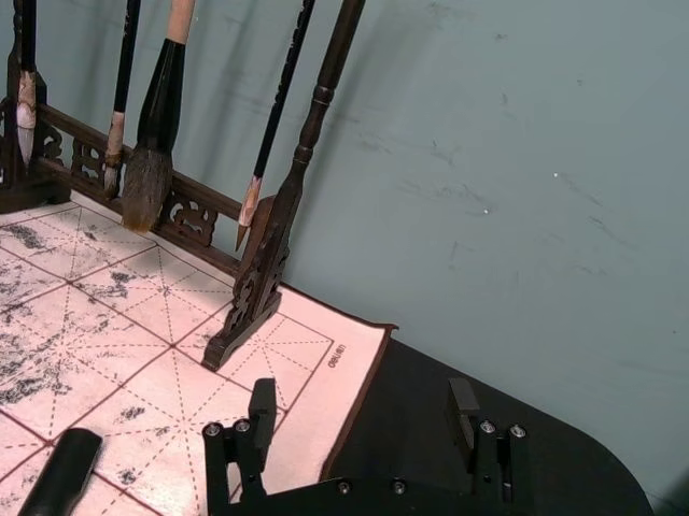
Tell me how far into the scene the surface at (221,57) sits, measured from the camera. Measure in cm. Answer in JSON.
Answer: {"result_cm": 39}
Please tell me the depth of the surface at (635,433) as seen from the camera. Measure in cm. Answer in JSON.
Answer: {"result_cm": 40}
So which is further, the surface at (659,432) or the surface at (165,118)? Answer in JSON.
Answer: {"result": "surface at (659,432)"}
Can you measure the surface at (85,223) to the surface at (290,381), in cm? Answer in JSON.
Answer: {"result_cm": 26}
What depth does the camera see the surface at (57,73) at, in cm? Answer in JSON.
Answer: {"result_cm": 45}
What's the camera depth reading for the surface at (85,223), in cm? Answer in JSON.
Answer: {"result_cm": 41}
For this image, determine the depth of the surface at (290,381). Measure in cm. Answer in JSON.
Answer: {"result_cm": 33}
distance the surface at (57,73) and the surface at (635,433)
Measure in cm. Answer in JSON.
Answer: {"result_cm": 69}
